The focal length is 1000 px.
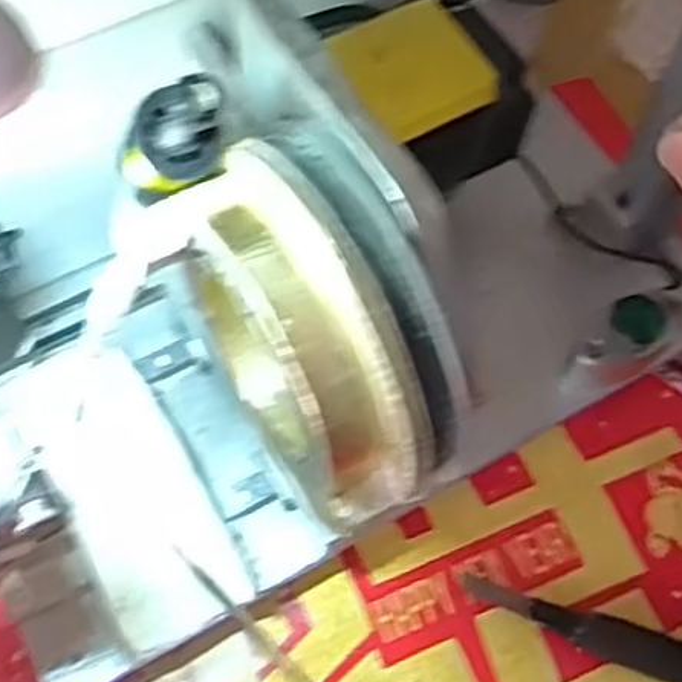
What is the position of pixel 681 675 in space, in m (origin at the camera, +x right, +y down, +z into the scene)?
(0.137, 0.135, 0.404)

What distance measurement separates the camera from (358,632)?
41.0 centimetres

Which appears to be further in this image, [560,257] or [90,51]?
[560,257]

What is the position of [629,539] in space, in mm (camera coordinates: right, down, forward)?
(126, 87, 437)

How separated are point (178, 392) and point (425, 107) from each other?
160 mm

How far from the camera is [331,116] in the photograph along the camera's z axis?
0.902 ft

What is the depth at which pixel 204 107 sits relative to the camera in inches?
10.06

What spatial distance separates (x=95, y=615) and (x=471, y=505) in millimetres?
165

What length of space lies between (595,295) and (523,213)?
0.051m

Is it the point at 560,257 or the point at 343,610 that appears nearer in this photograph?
the point at 343,610

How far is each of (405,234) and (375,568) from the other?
0.671 feet

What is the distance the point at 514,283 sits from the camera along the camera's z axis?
18.00 inches

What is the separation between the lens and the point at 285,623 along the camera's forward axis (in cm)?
41.1

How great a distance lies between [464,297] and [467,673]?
0.530ft

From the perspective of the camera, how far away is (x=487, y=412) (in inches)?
17.54

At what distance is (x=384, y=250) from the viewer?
0.262 meters

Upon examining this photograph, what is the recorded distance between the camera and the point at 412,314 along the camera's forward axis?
0.863ft

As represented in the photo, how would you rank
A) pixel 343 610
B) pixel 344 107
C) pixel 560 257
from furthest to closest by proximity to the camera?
pixel 560 257 → pixel 343 610 → pixel 344 107

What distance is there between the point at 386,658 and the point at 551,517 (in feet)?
0.313

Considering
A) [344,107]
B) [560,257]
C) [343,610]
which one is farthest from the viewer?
[560,257]

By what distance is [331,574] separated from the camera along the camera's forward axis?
0.422 meters

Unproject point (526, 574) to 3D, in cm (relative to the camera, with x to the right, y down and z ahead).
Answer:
(7.9, 10.0, 42.7)
